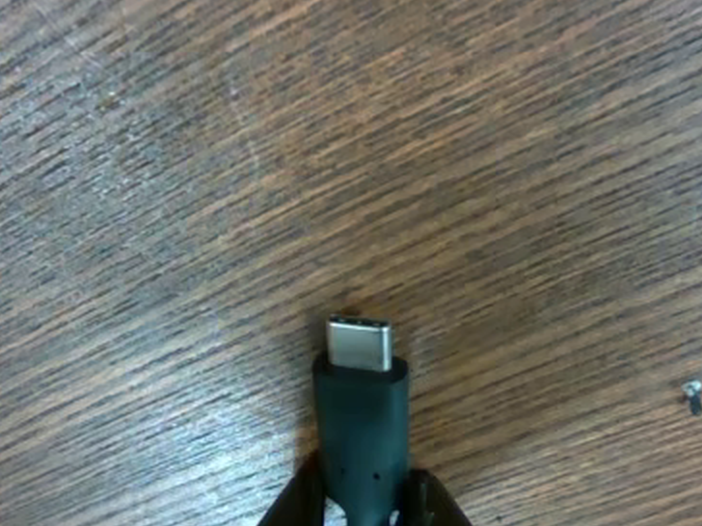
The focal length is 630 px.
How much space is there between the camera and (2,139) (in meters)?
0.075

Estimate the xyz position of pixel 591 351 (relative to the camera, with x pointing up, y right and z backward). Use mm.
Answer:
(-12, 32, -83)

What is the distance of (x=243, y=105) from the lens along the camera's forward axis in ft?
0.236

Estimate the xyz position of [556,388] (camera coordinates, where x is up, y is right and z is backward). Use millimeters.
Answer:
(-17, 29, -86)

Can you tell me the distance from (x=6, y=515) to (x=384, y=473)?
63 mm

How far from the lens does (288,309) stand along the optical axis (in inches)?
3.26

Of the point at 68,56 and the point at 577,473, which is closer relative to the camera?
the point at 68,56

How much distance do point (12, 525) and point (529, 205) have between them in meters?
0.095

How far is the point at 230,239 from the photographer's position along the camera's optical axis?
79 millimetres

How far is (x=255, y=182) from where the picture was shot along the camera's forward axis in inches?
2.98

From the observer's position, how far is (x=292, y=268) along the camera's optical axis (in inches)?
3.16

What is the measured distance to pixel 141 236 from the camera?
79 millimetres

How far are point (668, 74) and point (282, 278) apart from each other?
51 mm

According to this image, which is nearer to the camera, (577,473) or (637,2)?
(637,2)

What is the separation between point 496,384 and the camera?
0.283 feet

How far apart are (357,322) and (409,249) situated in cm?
1.2

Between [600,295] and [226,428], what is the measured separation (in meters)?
0.056

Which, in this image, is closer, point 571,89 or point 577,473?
point 571,89

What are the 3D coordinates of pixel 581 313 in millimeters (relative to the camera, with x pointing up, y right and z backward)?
(-7, 30, -81)

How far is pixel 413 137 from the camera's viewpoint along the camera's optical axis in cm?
7.3
